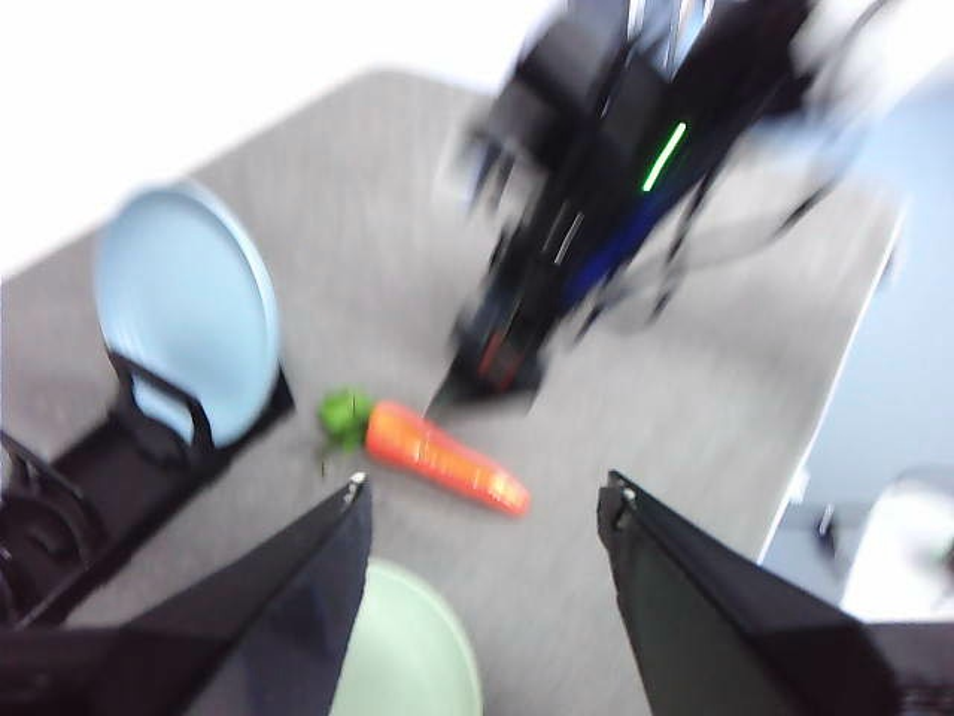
**On the screen, to get to the green plate at pixel (409, 663), which vertical direction does the carrot at pixel (403, 440) need to take?**
down

**Which way should the gripper move sideways to get away from the green plate at pixel (409, 663), left or right?**
right

**which way do i move the gripper sideways to get away from the carrot at pixel (403, 440)?**
right

**Would the fingertips undershoot the level of the carrot at pixel (403, 440) were the gripper moved 20 in forward along its axis?**
no

